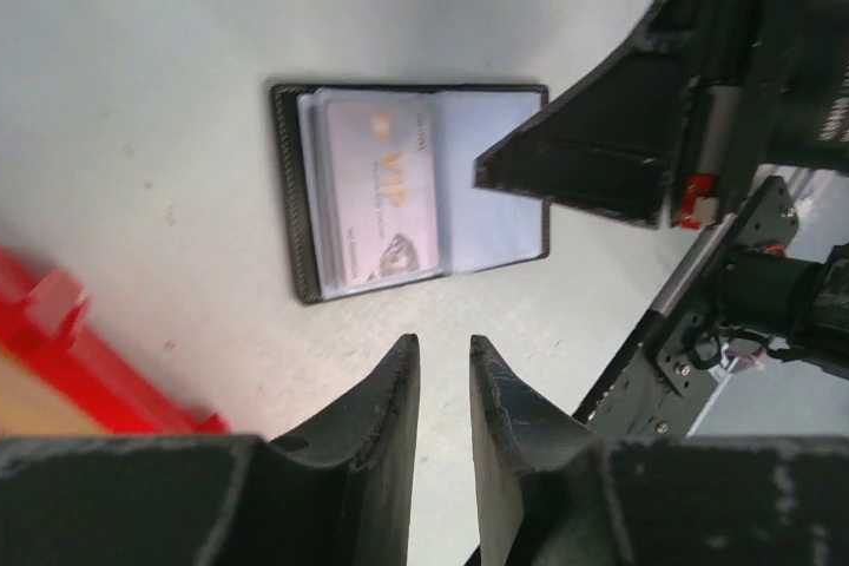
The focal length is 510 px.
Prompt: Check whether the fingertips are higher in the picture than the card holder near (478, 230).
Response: No.

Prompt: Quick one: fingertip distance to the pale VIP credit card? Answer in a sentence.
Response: Measured at the fingertips, my distance to the pale VIP credit card is 12.7 cm.

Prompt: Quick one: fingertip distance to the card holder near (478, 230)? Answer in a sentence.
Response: Measured at the fingertips, my distance to the card holder is 14.7 cm.

